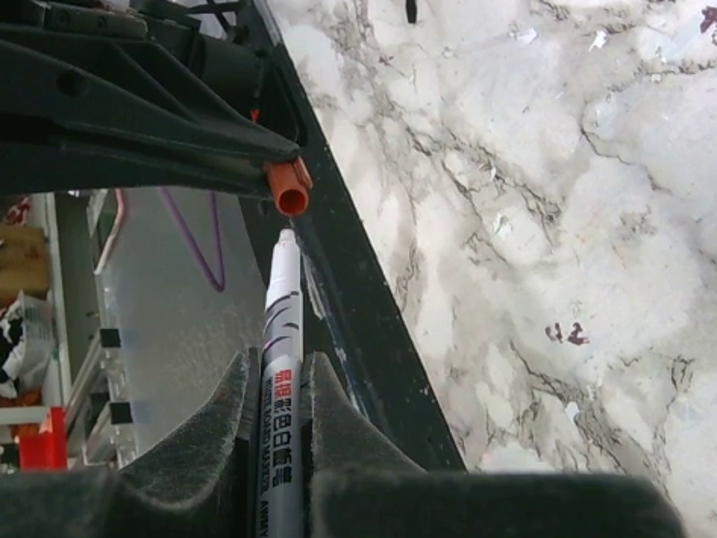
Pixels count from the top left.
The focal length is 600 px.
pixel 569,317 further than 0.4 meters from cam No
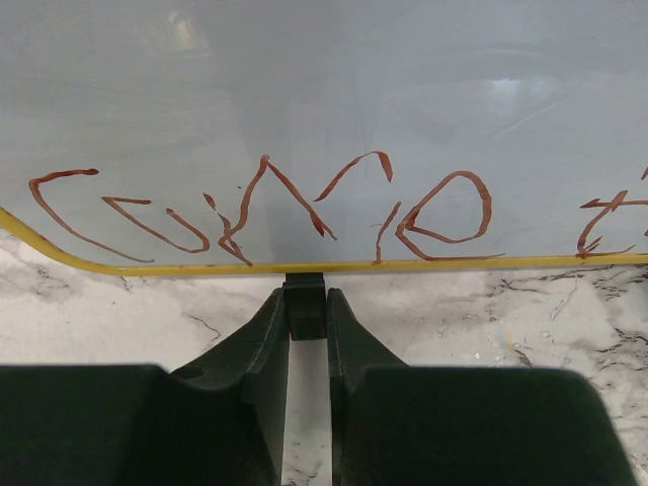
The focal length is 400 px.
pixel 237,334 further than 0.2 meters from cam No
